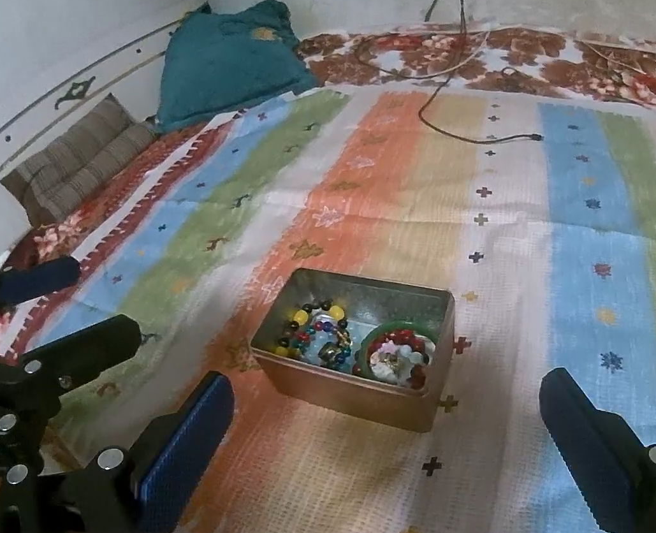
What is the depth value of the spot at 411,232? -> Around 44.7 centimeters
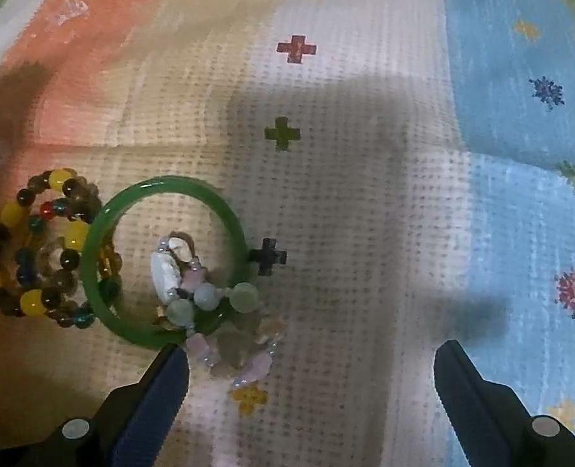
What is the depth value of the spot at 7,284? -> Around 16.3 centimeters
